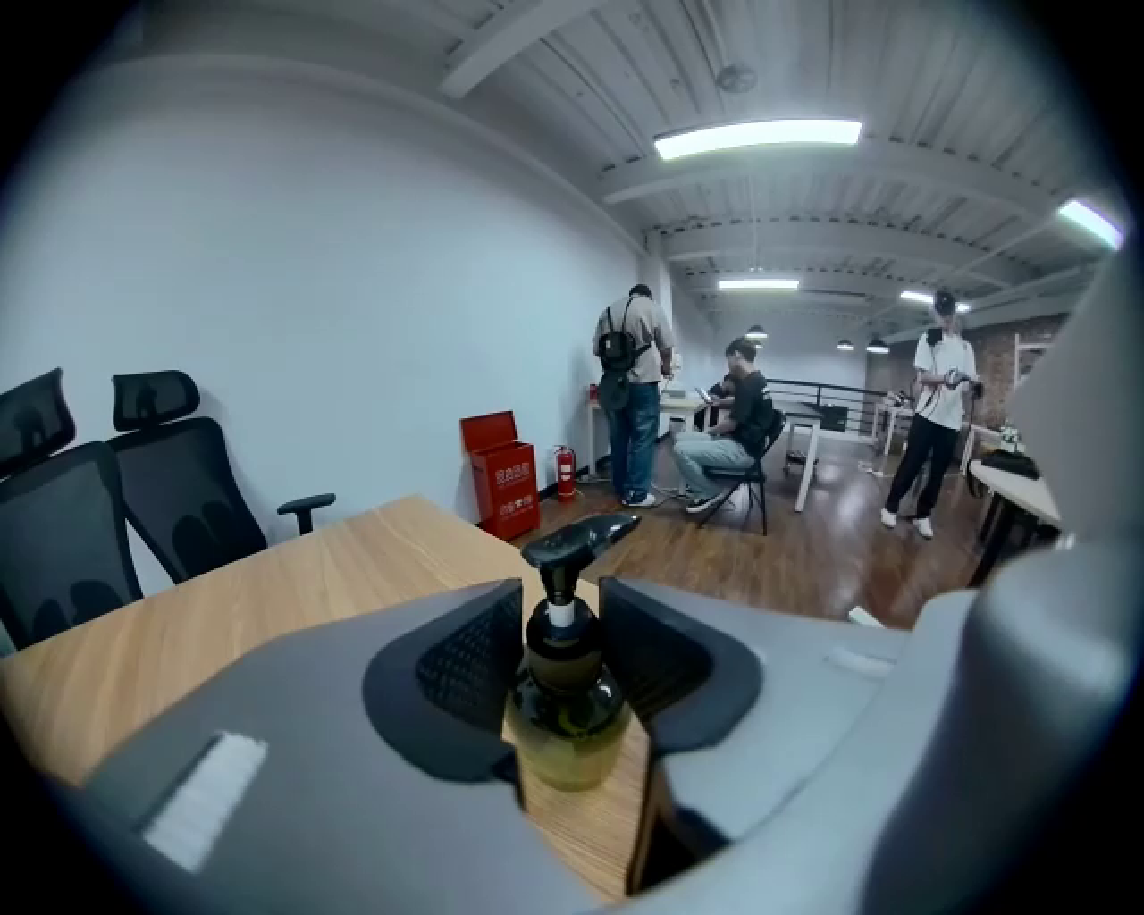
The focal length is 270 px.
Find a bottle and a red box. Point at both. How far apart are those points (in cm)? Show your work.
Bottle: at (569, 672), depth ≈ 8.9 cm
Red box: at (503, 461), depth ≈ 131.5 cm
Offset in the image plane ≈ 32.6 cm
Depth offset = 131.5 - 8.9 = 122.6 cm
Straight-line distance = √(offset in the image plane² + depth offset²) = √(32.6² + 122.6²) = 126.9 cm
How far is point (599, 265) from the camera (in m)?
2.028
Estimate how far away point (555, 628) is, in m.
0.091
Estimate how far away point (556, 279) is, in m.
1.649
